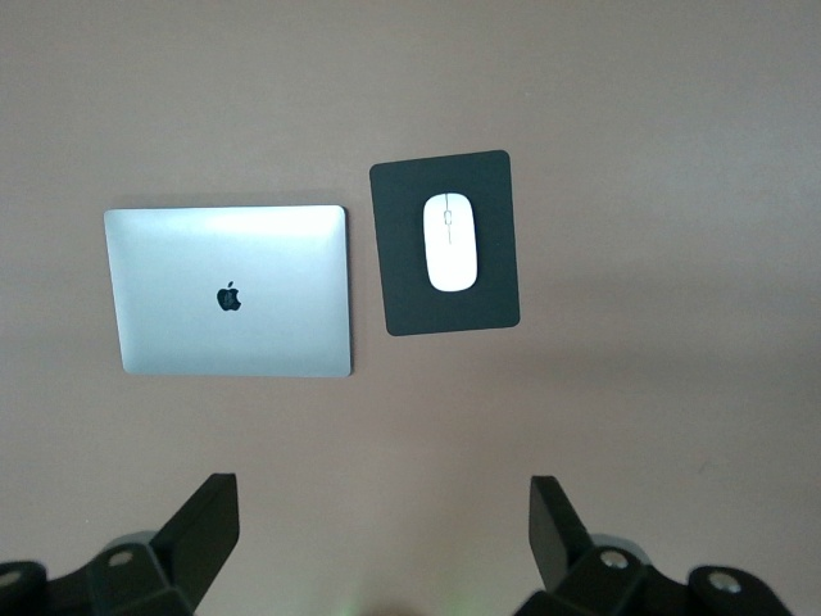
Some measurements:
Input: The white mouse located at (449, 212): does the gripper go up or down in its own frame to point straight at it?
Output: up
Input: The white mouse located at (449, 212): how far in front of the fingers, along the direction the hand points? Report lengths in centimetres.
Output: 42.0 cm
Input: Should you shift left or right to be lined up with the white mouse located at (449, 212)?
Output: right
